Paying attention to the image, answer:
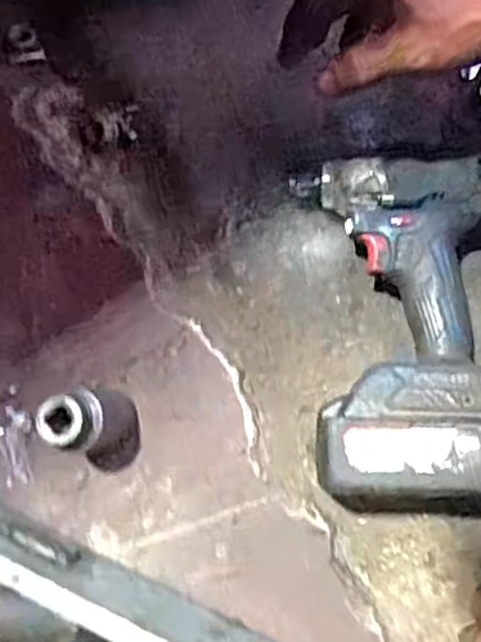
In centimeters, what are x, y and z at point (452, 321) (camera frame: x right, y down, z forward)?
(13.9, 0.0, 45.9)

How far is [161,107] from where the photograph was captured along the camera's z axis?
57.9 cm

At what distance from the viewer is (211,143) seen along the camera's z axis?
573 millimetres

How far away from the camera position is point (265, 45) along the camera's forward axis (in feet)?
1.895

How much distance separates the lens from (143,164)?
57.1cm

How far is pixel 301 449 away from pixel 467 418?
129 mm

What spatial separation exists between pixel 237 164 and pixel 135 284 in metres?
0.124

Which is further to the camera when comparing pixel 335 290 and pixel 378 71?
pixel 335 290

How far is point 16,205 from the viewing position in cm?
56.0

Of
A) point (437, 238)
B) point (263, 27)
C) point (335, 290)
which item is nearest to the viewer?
point (437, 238)

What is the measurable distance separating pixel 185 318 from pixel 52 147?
0.175m

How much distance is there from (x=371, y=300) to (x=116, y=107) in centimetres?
25.4

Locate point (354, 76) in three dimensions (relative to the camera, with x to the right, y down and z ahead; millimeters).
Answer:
(67, -145, 409)

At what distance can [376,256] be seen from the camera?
0.494m

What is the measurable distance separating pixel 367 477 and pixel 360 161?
0.703 ft

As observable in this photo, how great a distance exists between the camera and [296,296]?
531 mm

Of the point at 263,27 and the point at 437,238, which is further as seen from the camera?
the point at 263,27

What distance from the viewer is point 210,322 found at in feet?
1.733

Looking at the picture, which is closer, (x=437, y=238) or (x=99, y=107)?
(x=437, y=238)

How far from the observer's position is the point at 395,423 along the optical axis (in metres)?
0.431

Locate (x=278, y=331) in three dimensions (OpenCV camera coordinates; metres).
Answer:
(0.029, 0.007, 0.527)

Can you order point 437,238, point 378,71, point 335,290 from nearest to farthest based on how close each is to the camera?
point 378,71, point 437,238, point 335,290

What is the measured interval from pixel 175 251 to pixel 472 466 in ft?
0.867
